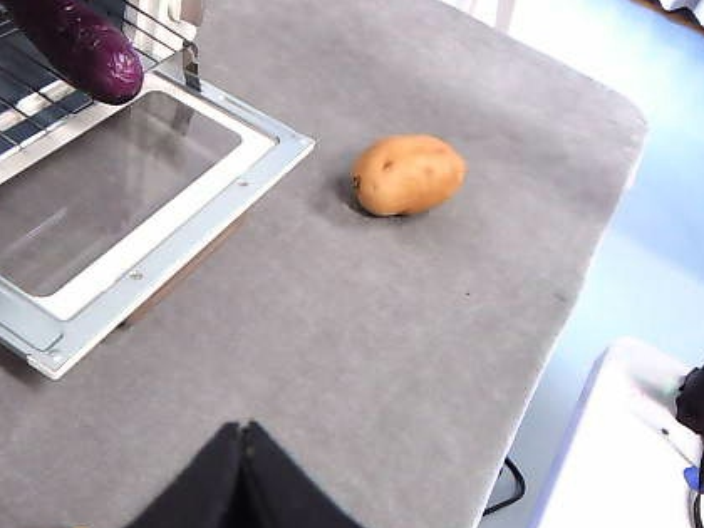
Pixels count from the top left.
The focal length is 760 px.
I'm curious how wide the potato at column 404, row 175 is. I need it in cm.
6.1cm.

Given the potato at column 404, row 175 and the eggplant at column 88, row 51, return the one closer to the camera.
The eggplant.

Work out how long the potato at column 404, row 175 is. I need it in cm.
8.8cm.

